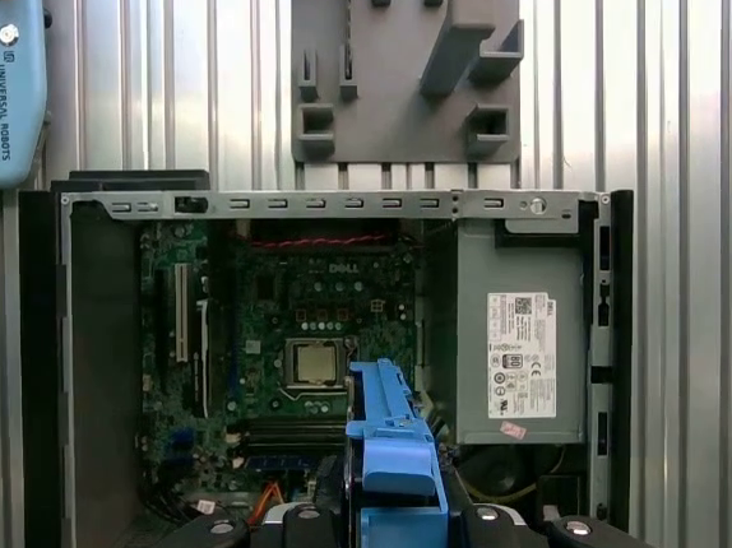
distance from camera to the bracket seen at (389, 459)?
127 mm.

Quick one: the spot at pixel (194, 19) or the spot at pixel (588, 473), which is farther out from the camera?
The spot at pixel (194, 19).

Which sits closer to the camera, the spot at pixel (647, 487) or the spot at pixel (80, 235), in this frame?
The spot at pixel (80, 235).

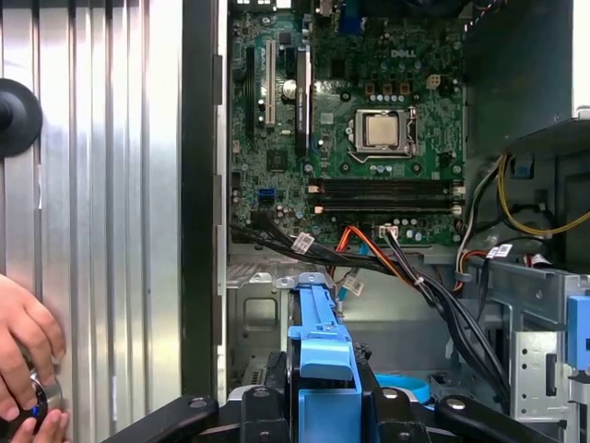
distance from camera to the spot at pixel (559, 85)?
256 mm.

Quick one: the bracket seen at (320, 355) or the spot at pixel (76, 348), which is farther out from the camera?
The spot at pixel (76, 348).

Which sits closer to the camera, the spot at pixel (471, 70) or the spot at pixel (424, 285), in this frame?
The spot at pixel (424, 285).

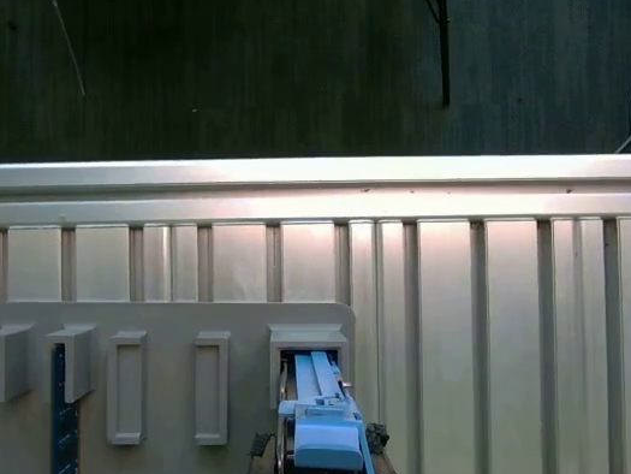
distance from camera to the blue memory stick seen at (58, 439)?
232 mm.

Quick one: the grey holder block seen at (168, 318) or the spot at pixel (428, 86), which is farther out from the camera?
The spot at pixel (428, 86).

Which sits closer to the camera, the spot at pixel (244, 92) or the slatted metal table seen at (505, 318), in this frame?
The slatted metal table seen at (505, 318).

